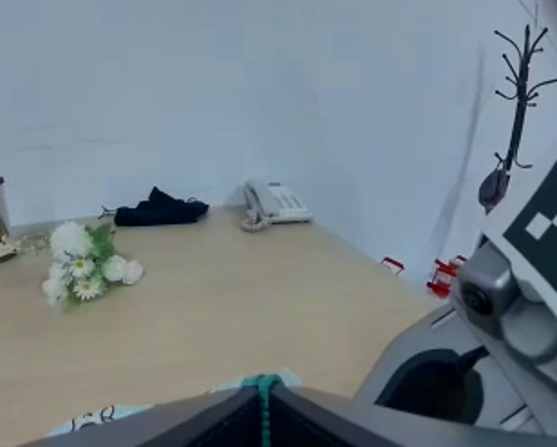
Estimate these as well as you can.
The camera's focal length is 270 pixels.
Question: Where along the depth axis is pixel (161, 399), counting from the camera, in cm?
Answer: Approx. 23 cm.

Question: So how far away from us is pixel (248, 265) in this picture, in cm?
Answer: Approx. 52 cm.

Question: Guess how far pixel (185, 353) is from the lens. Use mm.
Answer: Approx. 291 mm.

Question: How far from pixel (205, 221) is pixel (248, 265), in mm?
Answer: Approx. 276 mm.

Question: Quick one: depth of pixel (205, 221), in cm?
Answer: Approx. 74 cm.

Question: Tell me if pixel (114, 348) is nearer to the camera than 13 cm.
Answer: Nope.

